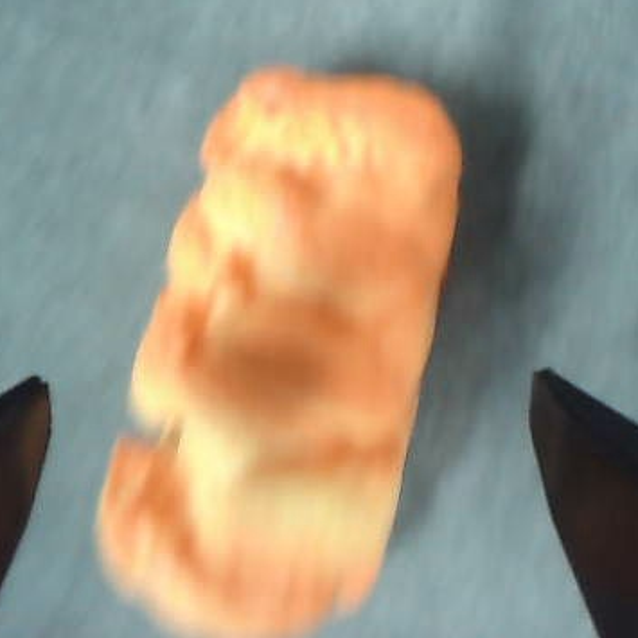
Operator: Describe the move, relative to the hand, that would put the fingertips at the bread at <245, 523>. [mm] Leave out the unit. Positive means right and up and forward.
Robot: -9, -33, 11
